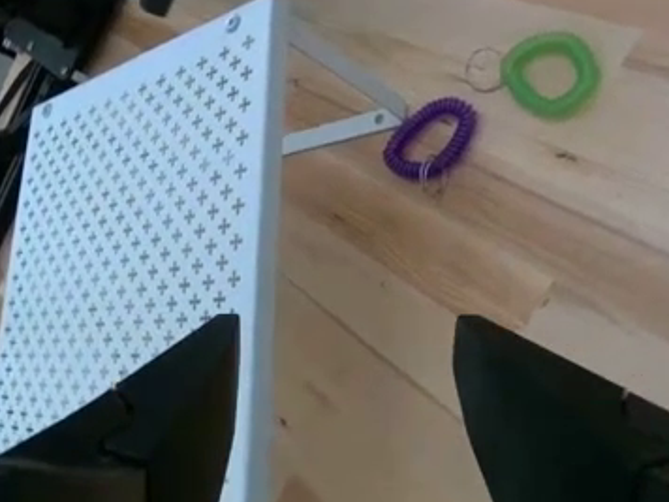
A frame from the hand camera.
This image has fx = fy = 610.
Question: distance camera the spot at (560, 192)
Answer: Roughly 327 millimeters.

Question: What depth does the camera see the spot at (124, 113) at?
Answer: About 335 millimeters.

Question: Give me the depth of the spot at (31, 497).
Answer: Close to 38 millimeters.

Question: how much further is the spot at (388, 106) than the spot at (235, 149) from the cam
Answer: 101 millimeters behind.

